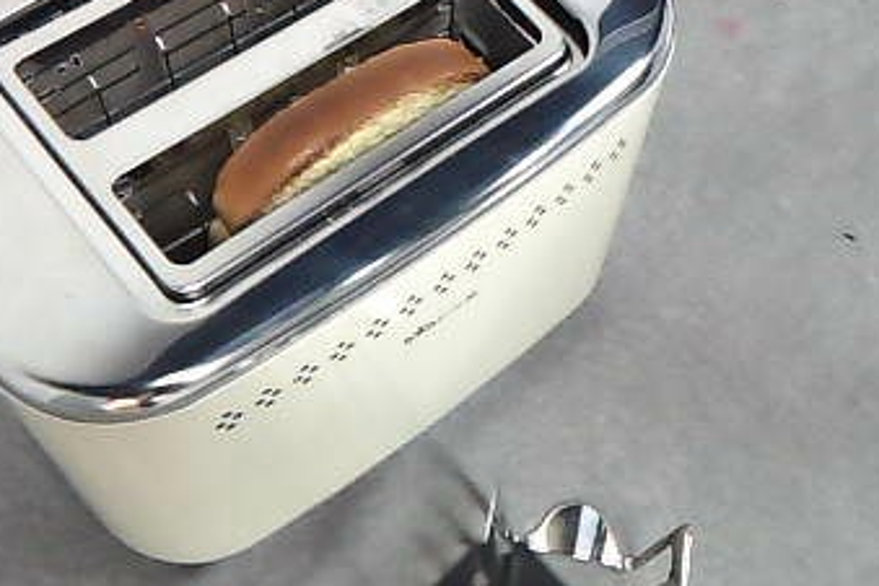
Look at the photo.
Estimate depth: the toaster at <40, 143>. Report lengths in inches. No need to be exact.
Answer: ~13 in
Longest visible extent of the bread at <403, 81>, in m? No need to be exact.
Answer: ~0.09 m
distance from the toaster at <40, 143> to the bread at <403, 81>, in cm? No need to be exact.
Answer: ~11 cm
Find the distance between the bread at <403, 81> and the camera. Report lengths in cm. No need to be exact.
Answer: ~37 cm
